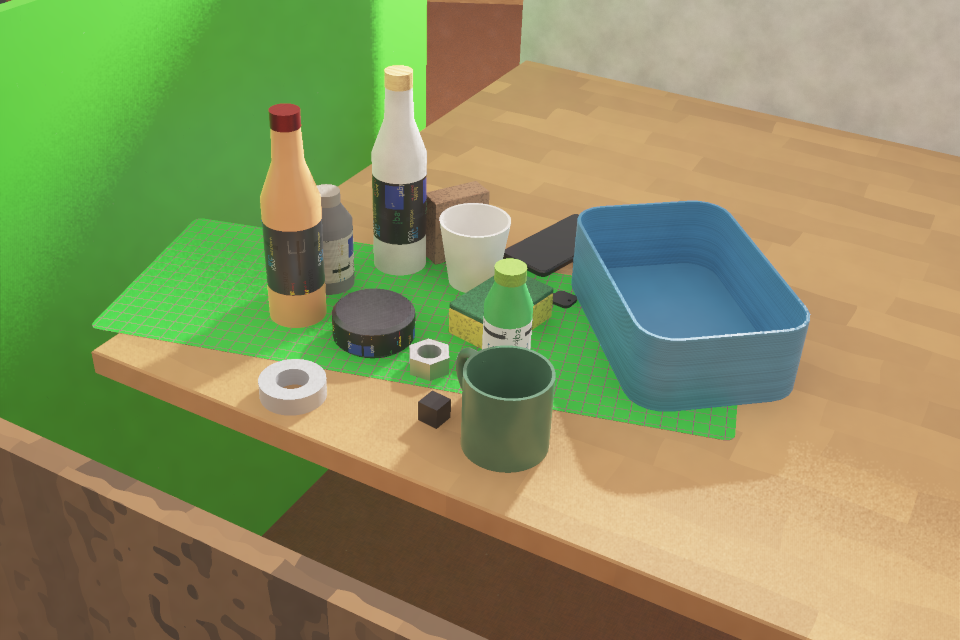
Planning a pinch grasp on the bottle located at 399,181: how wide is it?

My estimate is 5.8cm.

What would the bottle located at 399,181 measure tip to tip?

Estimated 23.5cm.

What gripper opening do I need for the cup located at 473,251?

That'd be about 6.8cm.

